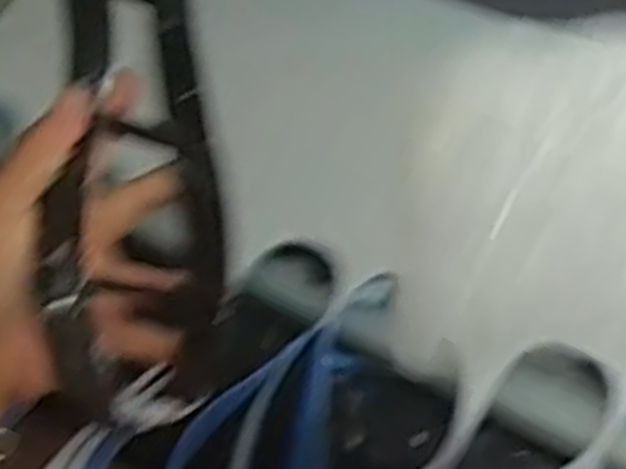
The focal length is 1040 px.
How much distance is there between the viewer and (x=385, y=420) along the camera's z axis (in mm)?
628

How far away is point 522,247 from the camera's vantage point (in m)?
0.39

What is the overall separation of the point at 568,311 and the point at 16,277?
0.724 feet

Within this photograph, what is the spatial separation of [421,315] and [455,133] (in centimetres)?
7.1

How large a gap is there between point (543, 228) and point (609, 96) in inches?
2.18

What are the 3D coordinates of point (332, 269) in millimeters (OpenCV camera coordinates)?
(13, 22, 654)

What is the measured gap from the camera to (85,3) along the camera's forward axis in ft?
1.56

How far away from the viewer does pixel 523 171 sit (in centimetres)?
39.3

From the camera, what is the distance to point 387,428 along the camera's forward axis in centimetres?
62.7

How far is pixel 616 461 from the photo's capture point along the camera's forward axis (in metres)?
0.58

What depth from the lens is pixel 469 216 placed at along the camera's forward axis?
39.7 centimetres

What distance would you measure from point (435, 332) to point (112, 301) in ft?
0.57

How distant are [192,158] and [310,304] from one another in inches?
6.79

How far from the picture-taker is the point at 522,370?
60.6 centimetres

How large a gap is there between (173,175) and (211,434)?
0.17 m

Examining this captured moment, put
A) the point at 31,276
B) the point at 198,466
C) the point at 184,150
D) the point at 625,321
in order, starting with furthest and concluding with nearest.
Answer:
the point at 198,466 > the point at 184,150 > the point at 31,276 > the point at 625,321

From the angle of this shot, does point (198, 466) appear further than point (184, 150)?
Yes

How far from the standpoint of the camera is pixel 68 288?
0.42 metres

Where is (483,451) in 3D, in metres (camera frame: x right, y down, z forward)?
(0.102, 0.130, 0.619)

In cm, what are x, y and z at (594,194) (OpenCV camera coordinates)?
(10.5, -1.5, 38.6)

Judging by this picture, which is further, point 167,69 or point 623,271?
point 167,69

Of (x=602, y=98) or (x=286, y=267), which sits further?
(x=286, y=267)

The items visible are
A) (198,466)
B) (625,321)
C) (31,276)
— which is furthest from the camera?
(198,466)
